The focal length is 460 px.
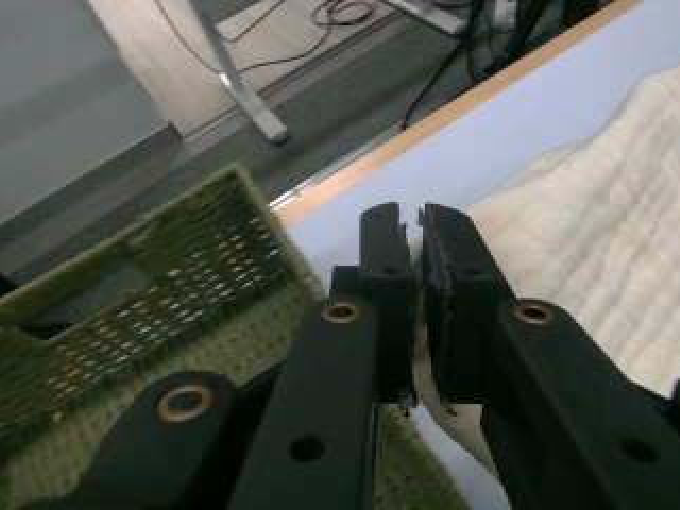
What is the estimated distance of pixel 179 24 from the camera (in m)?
2.179

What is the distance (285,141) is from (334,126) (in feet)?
0.548

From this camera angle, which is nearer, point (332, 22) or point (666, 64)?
point (666, 64)

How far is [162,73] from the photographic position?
197.9 centimetres

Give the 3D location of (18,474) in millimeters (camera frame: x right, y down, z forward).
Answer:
(-226, 156, 346)

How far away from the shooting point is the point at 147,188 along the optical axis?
1558 mm

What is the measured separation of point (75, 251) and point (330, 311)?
160.1 centimetres

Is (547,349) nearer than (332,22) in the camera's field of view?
Yes

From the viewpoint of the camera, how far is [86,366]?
13.93 inches

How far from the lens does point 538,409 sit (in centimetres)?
5.8

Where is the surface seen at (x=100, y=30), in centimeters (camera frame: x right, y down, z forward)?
(-66.0, -62.4, 133.8)

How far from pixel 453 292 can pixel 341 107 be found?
1.576 metres

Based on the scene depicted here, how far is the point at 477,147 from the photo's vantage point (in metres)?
0.414

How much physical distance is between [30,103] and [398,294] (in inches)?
63.37

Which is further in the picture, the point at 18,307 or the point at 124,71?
the point at 124,71

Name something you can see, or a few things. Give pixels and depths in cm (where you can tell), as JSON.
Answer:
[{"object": "basket", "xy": [141, 309], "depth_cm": 34.1}, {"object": "cloth", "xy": [664, 256]}]

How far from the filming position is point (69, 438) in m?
0.350

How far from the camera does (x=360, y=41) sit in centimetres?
178.5
